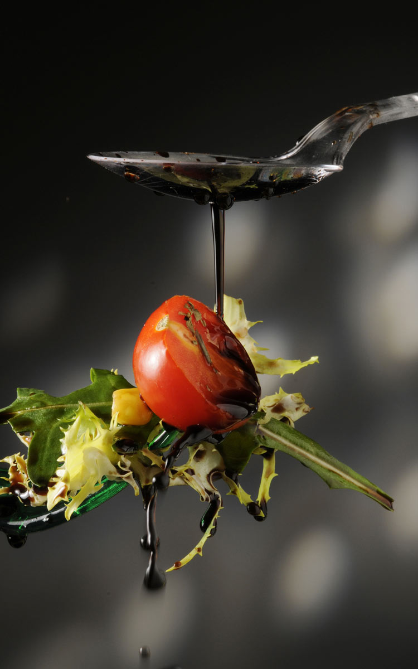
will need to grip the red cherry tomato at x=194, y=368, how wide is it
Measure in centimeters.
2.3 cm
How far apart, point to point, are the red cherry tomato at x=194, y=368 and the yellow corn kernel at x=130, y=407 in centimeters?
1.8 cm
